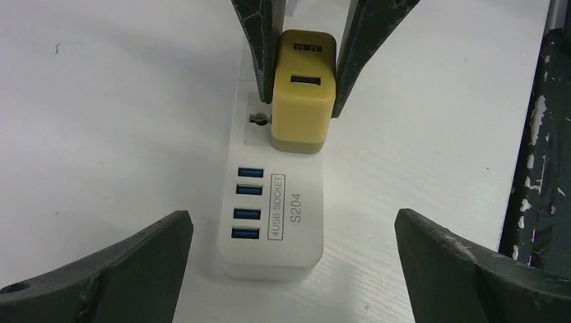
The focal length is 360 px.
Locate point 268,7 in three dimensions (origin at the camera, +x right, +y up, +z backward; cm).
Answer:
(-0.6, 5.3, -12.4)

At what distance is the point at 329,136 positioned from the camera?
225 mm

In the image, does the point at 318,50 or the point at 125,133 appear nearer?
the point at 318,50

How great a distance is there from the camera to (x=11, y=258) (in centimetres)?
17.9

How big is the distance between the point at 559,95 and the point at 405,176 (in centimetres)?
14.5

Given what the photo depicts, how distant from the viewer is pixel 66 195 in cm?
19.7

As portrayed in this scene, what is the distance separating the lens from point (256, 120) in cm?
18.9

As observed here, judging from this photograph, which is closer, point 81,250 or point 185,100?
point 81,250

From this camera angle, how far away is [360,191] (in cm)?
20.8

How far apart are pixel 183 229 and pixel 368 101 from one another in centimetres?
15.5

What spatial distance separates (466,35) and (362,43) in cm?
19.6

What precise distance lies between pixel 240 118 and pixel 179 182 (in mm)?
52

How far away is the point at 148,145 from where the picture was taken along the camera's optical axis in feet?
0.701

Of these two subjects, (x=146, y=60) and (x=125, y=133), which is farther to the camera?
(x=146, y=60)

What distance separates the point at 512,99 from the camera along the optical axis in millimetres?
250

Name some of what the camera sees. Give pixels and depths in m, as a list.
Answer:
- white socket strip (273, 222): 0.165 m

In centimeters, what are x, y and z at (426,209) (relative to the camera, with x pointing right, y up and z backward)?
(8.3, -2.9, -20.5)

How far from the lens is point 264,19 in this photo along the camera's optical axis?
0.127 meters
